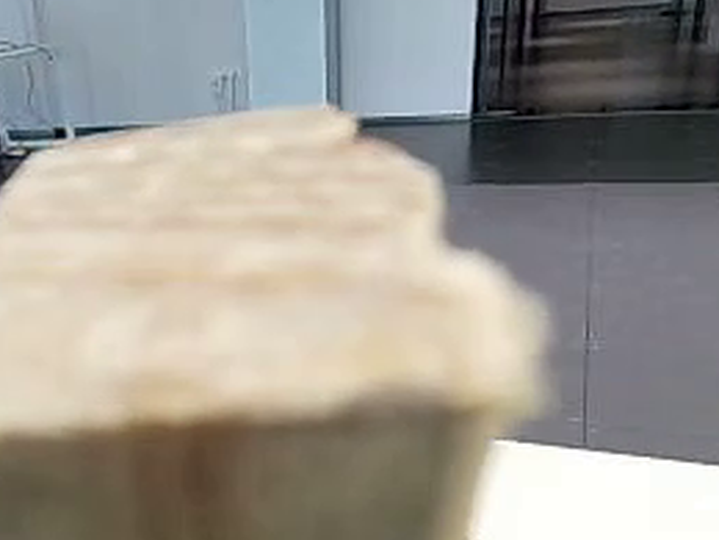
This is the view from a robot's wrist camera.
Operator: Let me know the depth of the spot at (352,538). Answer in a sentence.
Robot: The distance between the camera and the spot at (352,538) comes out to 4.8 centimetres.
Operator: Checking: how far is the spot at (264,535) from the spot at (164,499)? Answer in a sentence.
Robot: The distance from the spot at (264,535) to the spot at (164,499) is 0.6 centimetres.
Operator: Measure the straight-line distance from the spot at (352,538) to the spot at (233,128). Answer in a sentence.
Robot: The segment joining the spot at (352,538) and the spot at (233,128) has a length of 4.2 centimetres.
Operator: How far do you reckon the spot at (302,519) is from the spot at (394,200)? Answer in a sentence.
Robot: The vector from the spot at (302,519) to the spot at (394,200) has a length of 2.7 centimetres.
Operator: Of the spot at (42,361) and the spot at (233,128), which is a longer way from the camera? Answer in a sentence.
Robot: Between the spot at (42,361) and the spot at (233,128), the more distant from the lens is the spot at (233,128).
Operator: How far off is the spot at (394,200) from whoever took this picture? Answer in a sentence.
Robot: The spot at (394,200) is at a depth of 6.5 centimetres.
